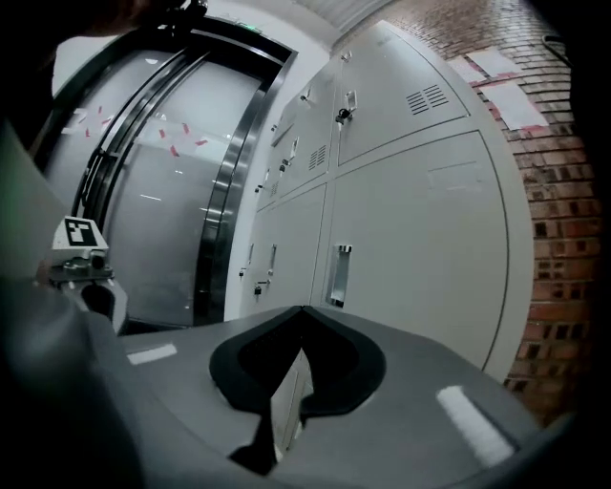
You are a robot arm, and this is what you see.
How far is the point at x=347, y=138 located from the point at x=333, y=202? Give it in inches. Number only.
7

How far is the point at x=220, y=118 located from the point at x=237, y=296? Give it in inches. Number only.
53

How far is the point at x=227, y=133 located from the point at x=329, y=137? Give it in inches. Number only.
41

